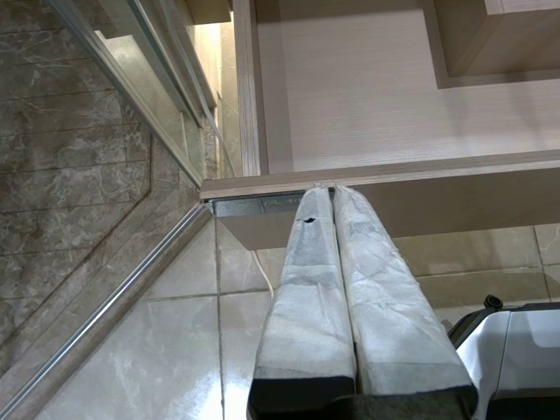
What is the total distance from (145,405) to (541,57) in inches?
30.72

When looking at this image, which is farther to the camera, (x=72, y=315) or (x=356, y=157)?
(x=72, y=315)

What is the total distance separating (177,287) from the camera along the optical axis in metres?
0.739

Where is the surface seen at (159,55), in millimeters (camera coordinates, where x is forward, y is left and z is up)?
(567, 166, 209)

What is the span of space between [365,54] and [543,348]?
42.5 cm

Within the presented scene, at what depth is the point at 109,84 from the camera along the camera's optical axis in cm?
84.5

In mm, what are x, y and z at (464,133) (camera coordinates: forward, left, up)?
(521, -234, 98)

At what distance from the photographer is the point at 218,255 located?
0.755m

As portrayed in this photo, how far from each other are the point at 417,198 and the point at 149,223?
0.540 metres

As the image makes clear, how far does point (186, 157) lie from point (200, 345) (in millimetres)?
325

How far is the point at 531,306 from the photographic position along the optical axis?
47.2 cm

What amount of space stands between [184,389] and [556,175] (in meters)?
0.629

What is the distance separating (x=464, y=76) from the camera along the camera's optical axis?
539 millimetres

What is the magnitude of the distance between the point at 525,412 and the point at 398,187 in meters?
0.329

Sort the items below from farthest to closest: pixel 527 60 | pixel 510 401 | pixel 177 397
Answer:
pixel 177 397 > pixel 527 60 > pixel 510 401

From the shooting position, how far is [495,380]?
1.490 ft

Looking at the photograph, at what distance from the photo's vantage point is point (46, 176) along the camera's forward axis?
2.593ft

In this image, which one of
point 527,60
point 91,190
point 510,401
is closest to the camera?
point 510,401

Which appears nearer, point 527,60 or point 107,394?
point 527,60

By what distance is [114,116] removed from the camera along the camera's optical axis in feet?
2.722

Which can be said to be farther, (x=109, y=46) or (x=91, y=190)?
(x=91, y=190)

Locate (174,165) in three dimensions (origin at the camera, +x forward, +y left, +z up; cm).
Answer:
(79.3, 20.6, 8.4)

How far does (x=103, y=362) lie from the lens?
704 millimetres
